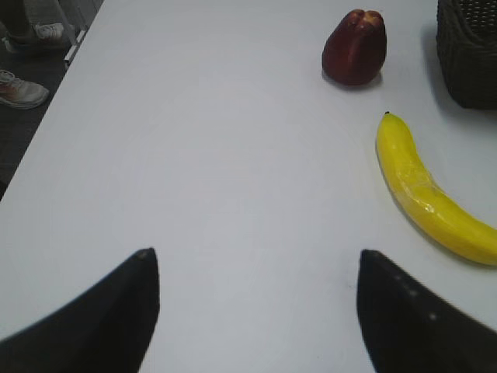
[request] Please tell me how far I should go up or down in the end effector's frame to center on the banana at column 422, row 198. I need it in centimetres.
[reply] The up/down move of the end effector in its own frame that lines it up with the banana at column 422, row 198 is 7.5 centimetres down.
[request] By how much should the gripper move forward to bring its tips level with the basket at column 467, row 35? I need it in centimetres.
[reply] The approach-axis offset between the TCP and the basket at column 467, row 35 is 33.9 centimetres.
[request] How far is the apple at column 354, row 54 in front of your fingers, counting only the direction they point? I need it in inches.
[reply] The along-axis distance from the fingertips to the apple at column 354, row 54 works out to 15.1 inches.
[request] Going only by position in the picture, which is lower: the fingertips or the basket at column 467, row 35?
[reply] In the picture, the fingertips appear lower than the basket at column 467, row 35.
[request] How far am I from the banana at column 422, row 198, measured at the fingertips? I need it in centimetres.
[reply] The Euclidean distance from the gripper fingertips to the banana at column 422, row 198 is 29.2 centimetres.
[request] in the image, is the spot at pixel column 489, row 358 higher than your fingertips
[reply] No.
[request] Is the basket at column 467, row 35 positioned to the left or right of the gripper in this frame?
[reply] In the photo, the basket at column 467, row 35 is found to the right of the gripper.
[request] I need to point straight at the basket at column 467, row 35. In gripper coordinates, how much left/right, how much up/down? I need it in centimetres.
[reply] The alignment correction needed for the basket at column 467, row 35 in the gripper's frame is 22.7 centimetres to the right and 6.9 centimetres up.
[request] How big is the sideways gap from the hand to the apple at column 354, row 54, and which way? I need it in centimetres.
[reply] Taken left-right from the claw, the apple at column 354, row 54 is located 12.1 centimetres to the right.
